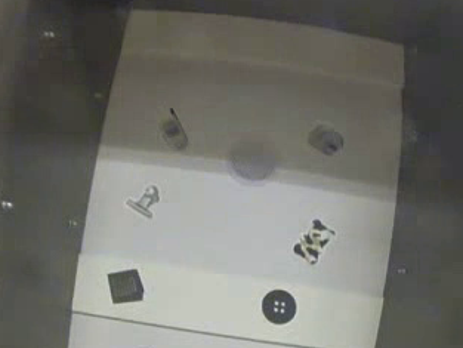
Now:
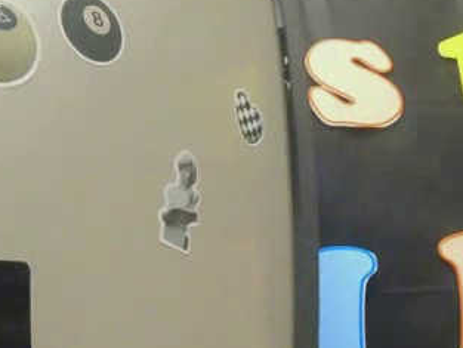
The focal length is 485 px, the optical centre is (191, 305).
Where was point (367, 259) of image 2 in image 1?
out of view
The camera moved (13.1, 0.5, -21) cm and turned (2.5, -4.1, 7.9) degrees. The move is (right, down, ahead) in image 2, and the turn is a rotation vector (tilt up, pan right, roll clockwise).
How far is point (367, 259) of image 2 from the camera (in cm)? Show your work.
Same point in image 1: out of view, so can't triangulate
Depth ≈ 74.2 cm
